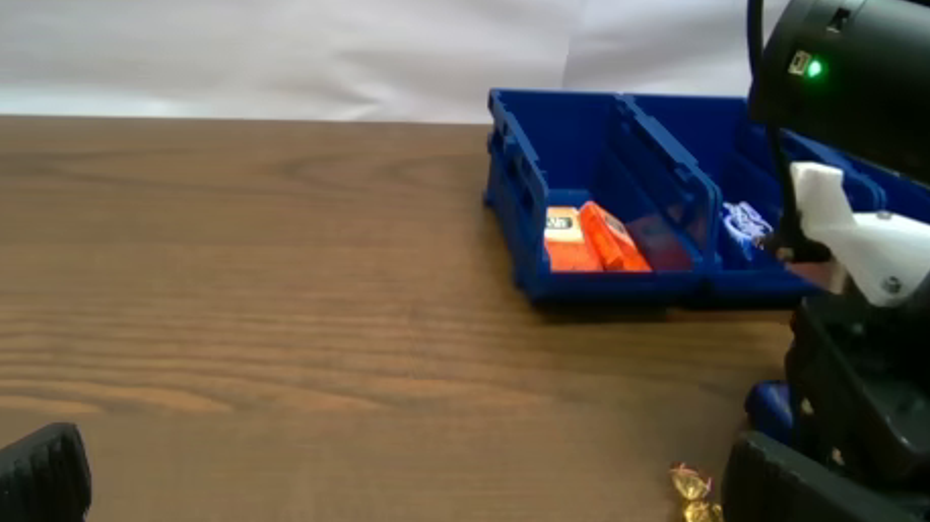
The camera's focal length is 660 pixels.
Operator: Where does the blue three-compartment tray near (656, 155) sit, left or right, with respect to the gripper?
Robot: right
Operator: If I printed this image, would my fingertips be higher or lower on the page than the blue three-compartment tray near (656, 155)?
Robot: lower
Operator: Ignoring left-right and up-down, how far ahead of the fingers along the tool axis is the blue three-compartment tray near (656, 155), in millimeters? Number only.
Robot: 333
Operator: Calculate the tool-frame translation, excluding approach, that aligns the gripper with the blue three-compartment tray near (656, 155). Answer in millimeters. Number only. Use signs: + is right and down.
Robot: 147, 71
